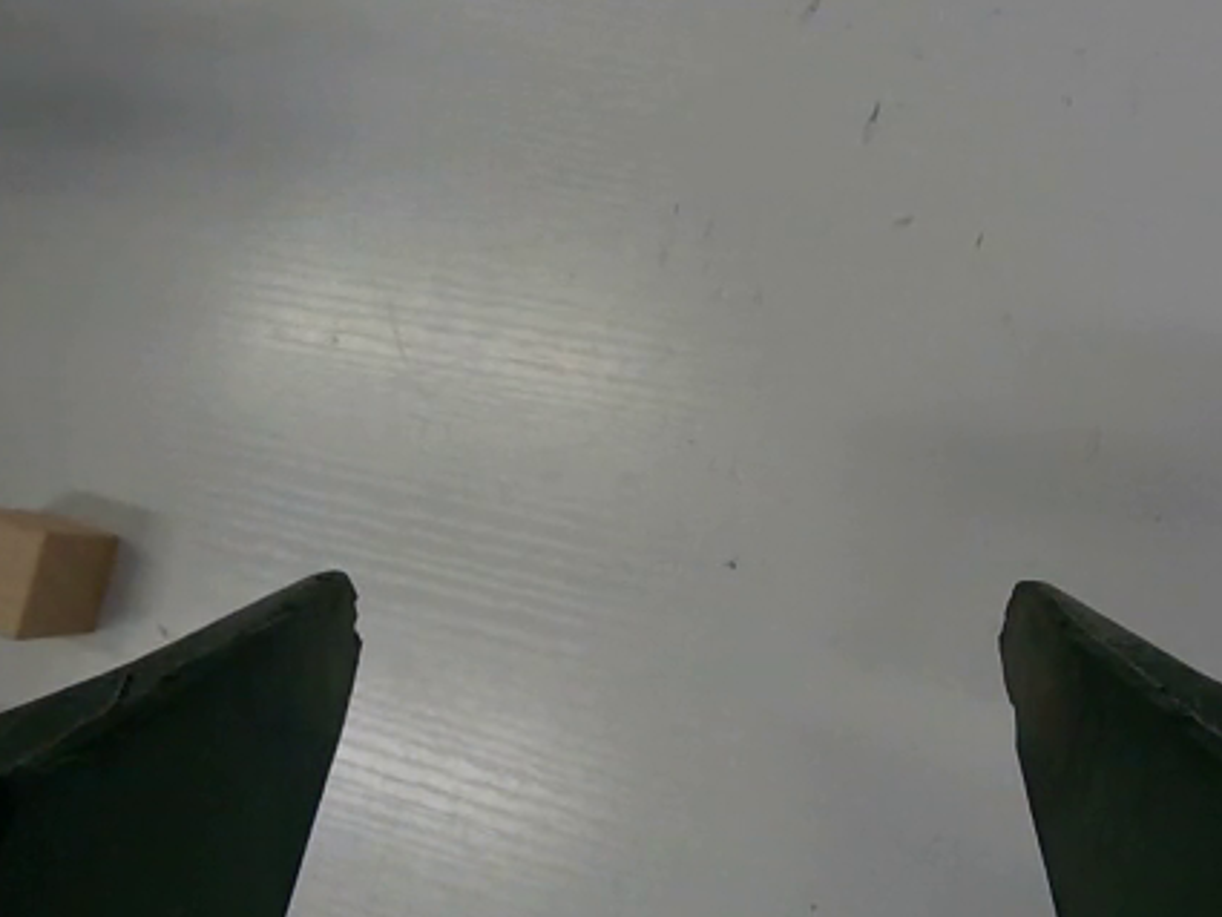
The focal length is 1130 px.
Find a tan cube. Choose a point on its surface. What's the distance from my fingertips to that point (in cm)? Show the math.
Where the fingertips would meet: pixel (675, 602), depth: about 14.9 cm
Tan cube: pixel (18, 570), depth: about 29.4 cm
Ahead = object depth - fingertip depth = 29.4 - 14.9 = 14.5 cm
Right of the fingertips: about -17.8 cm
Down from the fingertips: about 1.0 cm
Straight-line distance = sqrt(ahead^2 + right^2 + down^2) = sqrt(14.5^2 + (-17.8)^2 + 1.0^2) = 23.0 cm
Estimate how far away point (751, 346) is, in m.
0.297
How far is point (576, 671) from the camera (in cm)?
29.7
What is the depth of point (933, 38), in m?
0.296
